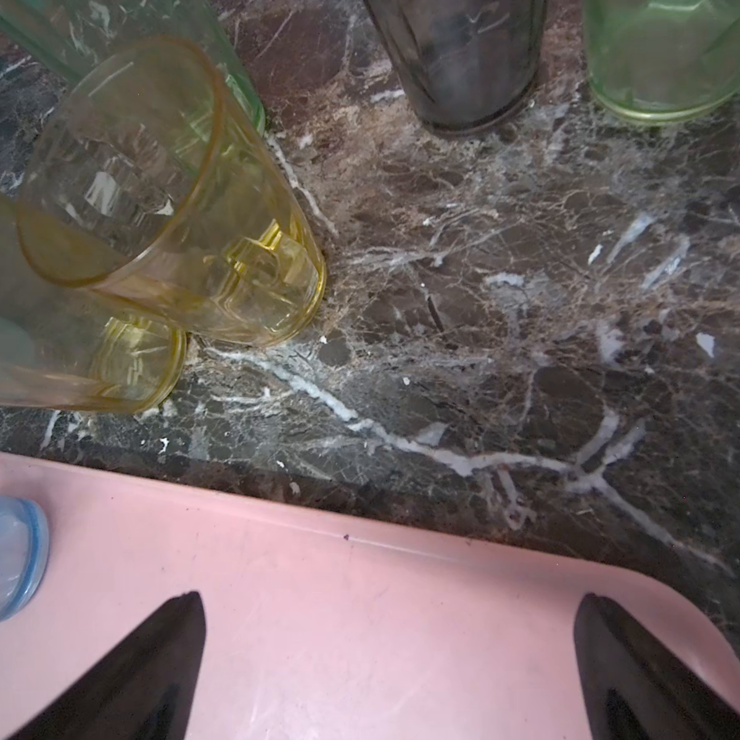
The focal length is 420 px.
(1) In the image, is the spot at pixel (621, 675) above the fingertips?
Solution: no
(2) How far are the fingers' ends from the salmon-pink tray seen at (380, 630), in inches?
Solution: 2.9
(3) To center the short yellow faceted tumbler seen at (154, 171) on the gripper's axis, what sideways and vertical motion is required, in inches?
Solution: 3.6 left, 3.3 up
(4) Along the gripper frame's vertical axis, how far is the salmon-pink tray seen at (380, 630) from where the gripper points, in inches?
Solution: 2.5 down
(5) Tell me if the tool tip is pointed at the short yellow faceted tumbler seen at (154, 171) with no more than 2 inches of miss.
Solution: no
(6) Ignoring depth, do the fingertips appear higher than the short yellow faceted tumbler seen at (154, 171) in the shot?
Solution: no
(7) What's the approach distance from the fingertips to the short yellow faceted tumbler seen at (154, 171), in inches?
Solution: 4.9
